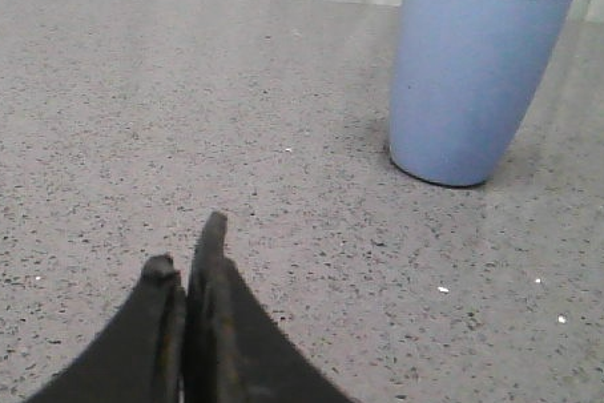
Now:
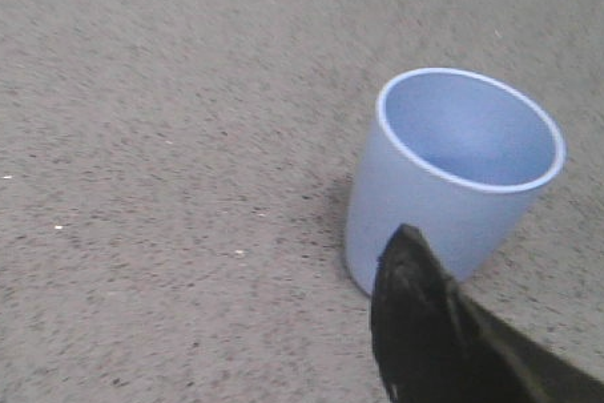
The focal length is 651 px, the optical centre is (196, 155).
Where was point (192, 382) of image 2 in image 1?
[249, 217]
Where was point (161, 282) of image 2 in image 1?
[214, 163]
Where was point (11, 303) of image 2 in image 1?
[73, 165]
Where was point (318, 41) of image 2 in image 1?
[343, 55]
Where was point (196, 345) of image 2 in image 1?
[251, 198]
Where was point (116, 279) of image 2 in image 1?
[171, 159]
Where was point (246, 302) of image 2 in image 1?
[297, 178]
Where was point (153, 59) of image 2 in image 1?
[195, 54]
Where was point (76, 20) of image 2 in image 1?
[125, 34]
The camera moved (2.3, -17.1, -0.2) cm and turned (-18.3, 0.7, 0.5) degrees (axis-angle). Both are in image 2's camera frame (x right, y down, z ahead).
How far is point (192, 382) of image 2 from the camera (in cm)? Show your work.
Match in image 1: (249, 217)
Lens distortion: small
Corrected for the turn = (249, 217) rotated by (18.3, -0.7, -0.5) degrees = (242, 6)
Shift in y = 6 - 382 = -376 px
Pixels from centre = 6 - 155 = -149 px
Depth = (focal length × move down - pixels from centre × move ahead) / shift = (651 × (-17.1) - (-149) × (-0.2)) / (-376) = (-11132.1 - 29.8) / (-376) = -11161.9 / (-376) = 29.7 cm
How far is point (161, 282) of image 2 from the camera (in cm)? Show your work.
Match in image 1: (214, 163)
Lens distortion: small
Corrected for the turn = (214, 163) rotated by (18.3, -0.7, -0.5) degrees = (206, -52)
Shift in y = -52 - 282 = -334 px
Pixels from centre = -52 - 155 = -207 px
Depth = (focal length × move down - pixels from centre × move ahead) / shift = (651 × (-17.1) - (-207) × (-0.2)) / (-334) = (-11132.1 - 41.4) / (-334) = -11173.5 / (-334) = 33.5 cm
